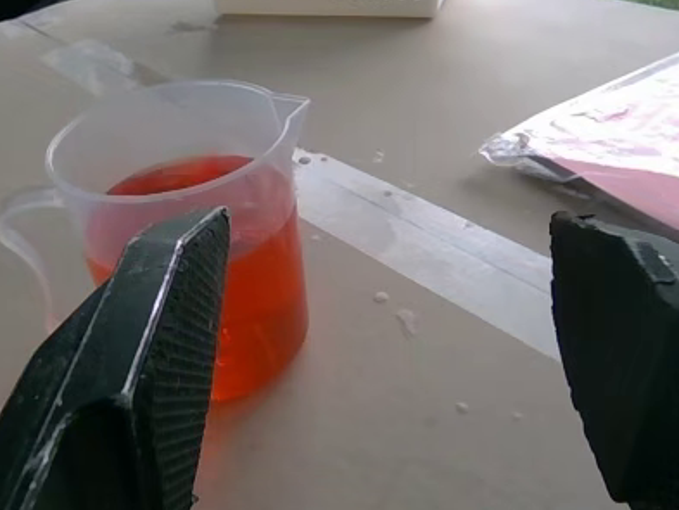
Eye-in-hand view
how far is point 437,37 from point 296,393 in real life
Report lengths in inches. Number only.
16.2
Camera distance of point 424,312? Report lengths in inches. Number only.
12.0
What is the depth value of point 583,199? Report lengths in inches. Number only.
14.1
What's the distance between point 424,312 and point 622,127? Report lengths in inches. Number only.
6.6
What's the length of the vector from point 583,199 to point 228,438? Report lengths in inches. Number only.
8.5
